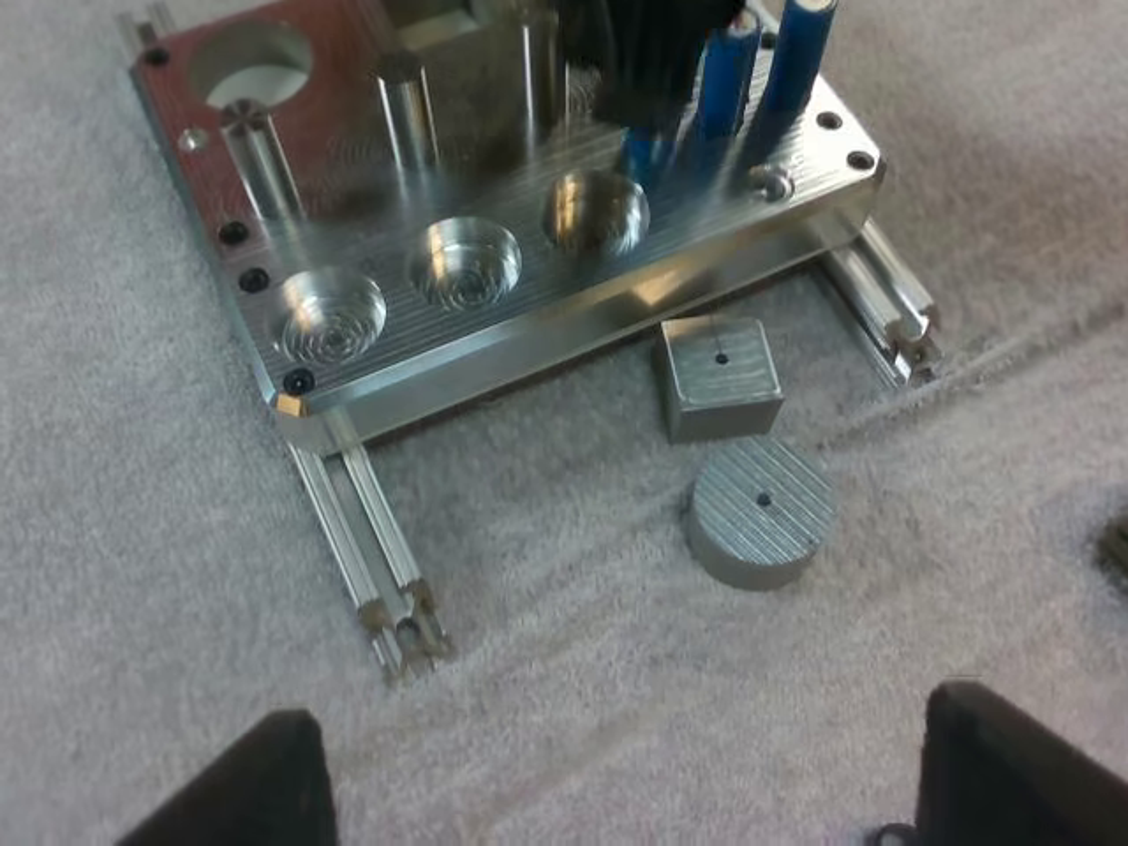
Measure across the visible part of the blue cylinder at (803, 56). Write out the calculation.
Actual span ≈ 1.8 cm
Endpoints: (775, 48), (821, 61)
Apparent span = sqrt((821 - 775)^2 + (61 - 48)^2) = 48 px
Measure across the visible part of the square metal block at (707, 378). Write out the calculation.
Actual span ≈ 4.2 cm
Endpoints: (662, 384), (774, 370)
Apparent span = sqrt((774 - 662)^2 + (384 - 370)^2) = 113 px
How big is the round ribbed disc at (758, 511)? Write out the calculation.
Actual span ≈ 5.3 cm
Endpoints: (715, 577), (797, 454)
Apparent span = sqrt((797 - 715)^2 + (577 - 454)^2) = 148 px
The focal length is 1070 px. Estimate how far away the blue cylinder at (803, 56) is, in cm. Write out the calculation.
Depth = focal length * actual span / apparent span = 1070 * 1.8 / 48 = 40.1 cm
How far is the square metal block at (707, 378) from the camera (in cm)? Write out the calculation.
Depth = focal length * actual span / apparent span = 1070 * 4.2 / 113 = 39.8 cm
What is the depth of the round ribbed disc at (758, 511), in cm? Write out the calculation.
Depth = focal length * actual span / apparent span = 1070 * 5.3 / 148 = 38.3 cm
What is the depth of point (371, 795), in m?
0.357
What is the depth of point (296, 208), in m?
0.393
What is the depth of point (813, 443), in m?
0.418
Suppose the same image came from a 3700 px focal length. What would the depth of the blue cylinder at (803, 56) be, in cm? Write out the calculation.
Depth = focal length * actual span / apparent span = 3700 * 1.8 / 48 = 138.8 cm
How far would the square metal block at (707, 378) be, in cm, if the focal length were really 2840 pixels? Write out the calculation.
Depth = focal length * actual span / apparent span = 2840 * 4.2 / 113 = 105.6 cm
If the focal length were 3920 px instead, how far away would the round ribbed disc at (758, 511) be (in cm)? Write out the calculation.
Depth = focal length * actual span / apparent span = 3920 * 5.3 / 148 = 140.4 cm
